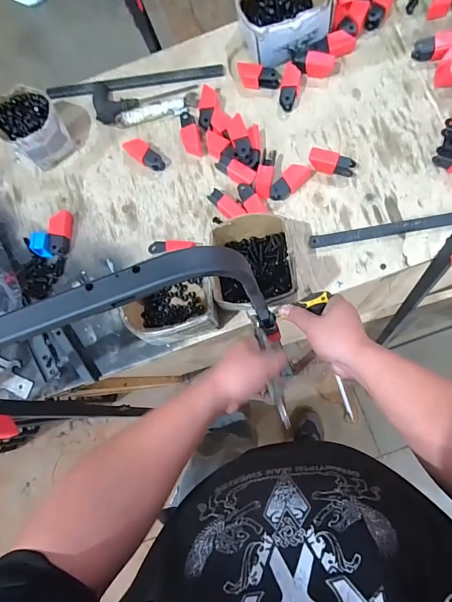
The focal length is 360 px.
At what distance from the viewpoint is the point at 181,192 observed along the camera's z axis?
0.743 m

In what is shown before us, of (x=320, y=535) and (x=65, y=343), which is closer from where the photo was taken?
(x=320, y=535)

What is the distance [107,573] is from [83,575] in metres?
0.033

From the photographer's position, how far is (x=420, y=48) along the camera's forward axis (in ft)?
2.375

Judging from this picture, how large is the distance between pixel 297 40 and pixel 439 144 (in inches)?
13.48

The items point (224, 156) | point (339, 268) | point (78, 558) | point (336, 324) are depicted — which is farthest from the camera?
point (224, 156)

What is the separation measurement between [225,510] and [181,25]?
229.0 cm

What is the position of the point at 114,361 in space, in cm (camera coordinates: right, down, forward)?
(-20.6, 11.9, 68.3)

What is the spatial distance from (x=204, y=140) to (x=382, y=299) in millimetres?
676

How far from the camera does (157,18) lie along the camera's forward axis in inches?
79.01

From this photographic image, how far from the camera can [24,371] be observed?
28.01 inches

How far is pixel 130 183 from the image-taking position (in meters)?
0.769

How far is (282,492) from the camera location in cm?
29.8

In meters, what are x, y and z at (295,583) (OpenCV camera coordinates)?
(0.048, 0.195, 0.223)

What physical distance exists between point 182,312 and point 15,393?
1.152ft

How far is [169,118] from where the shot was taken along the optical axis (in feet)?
2.567

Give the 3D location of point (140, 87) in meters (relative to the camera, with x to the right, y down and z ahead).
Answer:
(-0.172, -0.439, 0.811)

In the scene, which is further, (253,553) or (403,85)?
(403,85)

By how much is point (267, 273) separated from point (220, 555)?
465 mm

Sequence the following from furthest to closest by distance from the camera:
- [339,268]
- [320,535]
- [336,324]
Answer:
[339,268]
[336,324]
[320,535]

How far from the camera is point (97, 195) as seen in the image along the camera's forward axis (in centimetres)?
77.8

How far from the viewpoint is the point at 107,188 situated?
2.547ft

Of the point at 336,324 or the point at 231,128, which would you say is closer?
the point at 336,324
